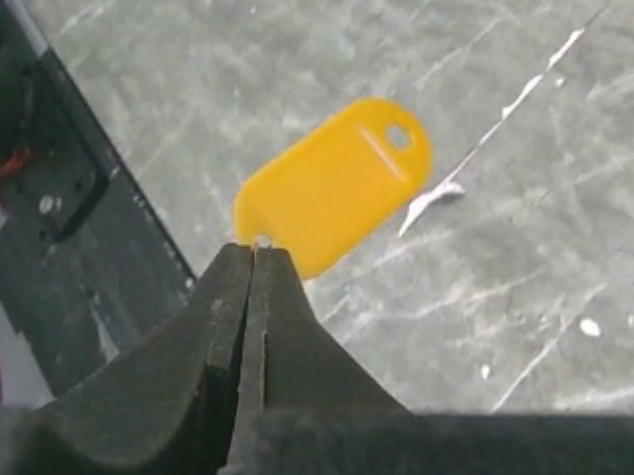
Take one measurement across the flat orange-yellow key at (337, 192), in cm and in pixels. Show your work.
Actual size ~ 2.1 cm
Endpoints: (298, 144), (369, 233)
Apparent size = sqrt((369 - 298)**2 + (233 - 144)**2) = 114 px
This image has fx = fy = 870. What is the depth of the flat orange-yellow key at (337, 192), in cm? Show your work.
Depth = focal length * actual size / apparent size = 870 * 2.1 / 114 = 16.0 cm
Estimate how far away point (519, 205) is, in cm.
34.7
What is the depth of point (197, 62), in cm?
47.5
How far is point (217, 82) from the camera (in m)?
0.46
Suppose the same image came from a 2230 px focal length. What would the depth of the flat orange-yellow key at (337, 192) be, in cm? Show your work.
Depth = focal length * actual size / apparent size = 2230 * 2.1 / 114 = 41.1 cm
